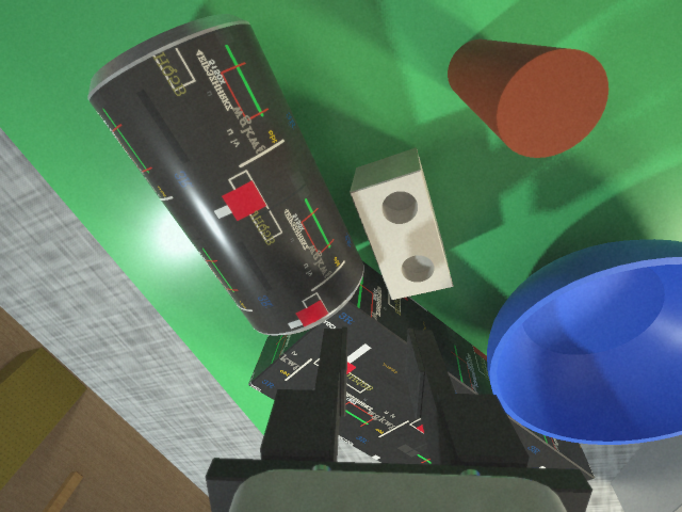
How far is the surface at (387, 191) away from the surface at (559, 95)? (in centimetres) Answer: 8 cm.
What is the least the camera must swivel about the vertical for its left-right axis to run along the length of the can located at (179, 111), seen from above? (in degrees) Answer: 66 deg.
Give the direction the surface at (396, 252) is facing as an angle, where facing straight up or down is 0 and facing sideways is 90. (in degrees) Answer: 0 deg.
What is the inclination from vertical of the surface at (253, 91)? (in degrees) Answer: 26 deg.
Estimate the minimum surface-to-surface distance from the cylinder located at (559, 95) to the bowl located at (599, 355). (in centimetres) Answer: 7 cm.
